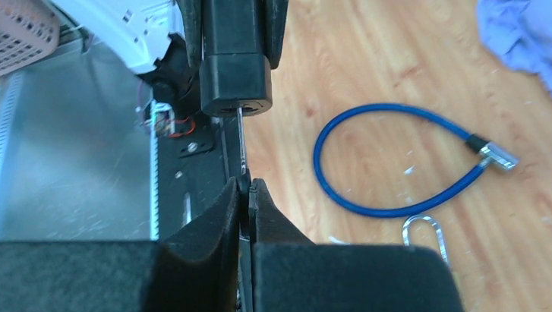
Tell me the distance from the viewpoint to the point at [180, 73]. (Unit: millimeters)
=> 463 millimeters.
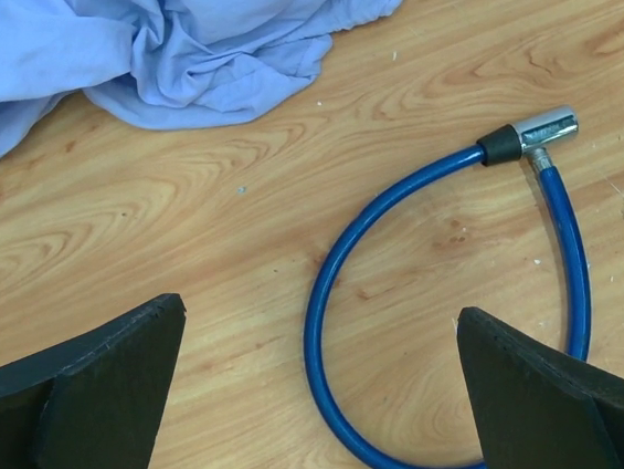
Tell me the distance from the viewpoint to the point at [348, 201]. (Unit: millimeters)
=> 330 millimeters.
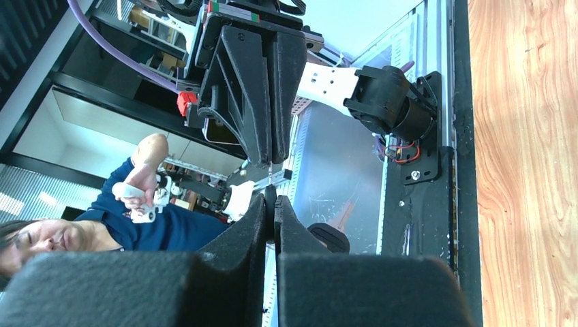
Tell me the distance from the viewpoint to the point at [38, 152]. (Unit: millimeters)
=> 3429 millimeters.
